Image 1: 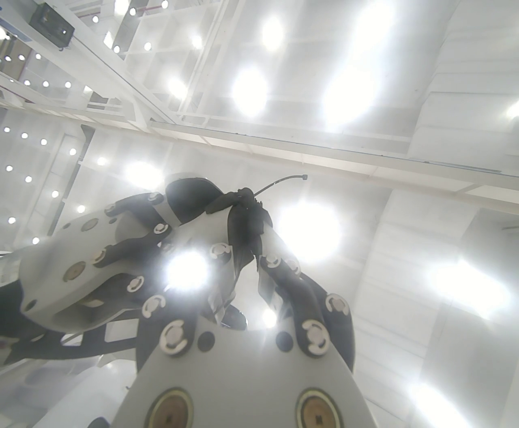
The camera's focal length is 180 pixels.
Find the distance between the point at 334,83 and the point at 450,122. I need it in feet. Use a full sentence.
The distance of the point at 334,83 from the point at 450,122 is about 11.8 ft.
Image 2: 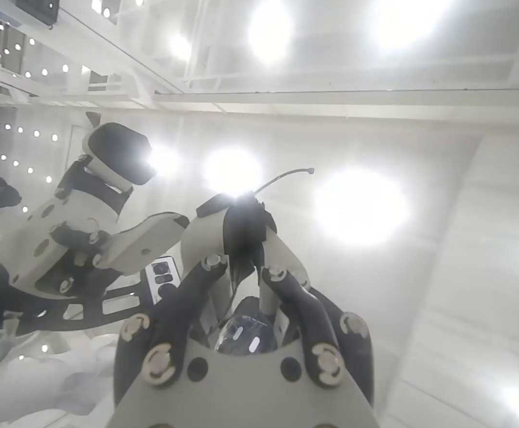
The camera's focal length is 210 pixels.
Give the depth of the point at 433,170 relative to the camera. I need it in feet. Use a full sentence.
In this image, the depth of the point at 433,170 is roughly 17.3 ft.
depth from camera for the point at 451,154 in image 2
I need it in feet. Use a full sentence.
The point at 451,154 in image 2 lies at roughly 17.0 ft from the camera.
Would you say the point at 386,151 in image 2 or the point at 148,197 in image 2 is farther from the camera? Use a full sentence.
In terms of distance to the camera, between the point at 386,151 in image 2 and the point at 148,197 in image 2 the larger belongs to the point at 148,197 in image 2.
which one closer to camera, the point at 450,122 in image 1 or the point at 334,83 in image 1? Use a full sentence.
Comparing how far the point at 450,122 in image 1 and the point at 334,83 in image 1 are from the camera, the nearer is the point at 450,122 in image 1.
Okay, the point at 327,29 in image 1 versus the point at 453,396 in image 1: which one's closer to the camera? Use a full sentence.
Of the point at 327,29 in image 1 and the point at 453,396 in image 1, the camera is closer to the point at 453,396 in image 1.
